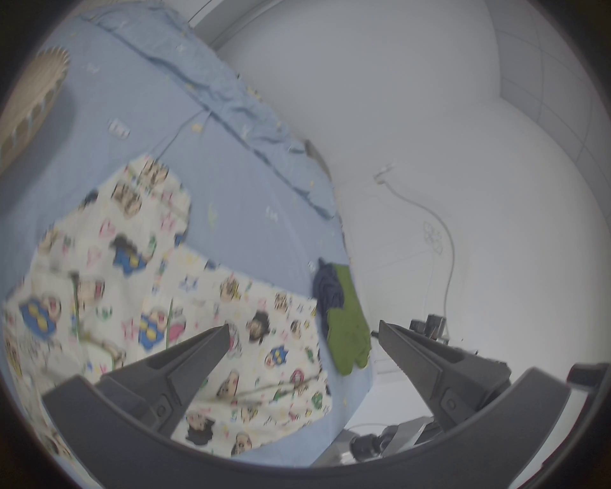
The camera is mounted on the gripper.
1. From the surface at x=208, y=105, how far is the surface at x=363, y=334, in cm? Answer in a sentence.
The 3D distance between the surface at x=208, y=105 and the surface at x=363, y=334 comes to 101.8 centimeters.
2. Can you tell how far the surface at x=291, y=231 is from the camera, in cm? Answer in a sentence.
Looking through the camera, the surface at x=291, y=231 is about 53.6 centimeters away.
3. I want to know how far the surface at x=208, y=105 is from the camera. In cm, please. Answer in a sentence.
The range from the camera to the surface at x=208, y=105 is 34.3 centimeters.
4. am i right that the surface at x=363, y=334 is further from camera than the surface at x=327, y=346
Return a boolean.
True
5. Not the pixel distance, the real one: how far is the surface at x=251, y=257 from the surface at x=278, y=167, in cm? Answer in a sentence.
The estimated distance from the surface at x=278, y=167 to the surface at x=251, y=257 is 39.9 centimeters.
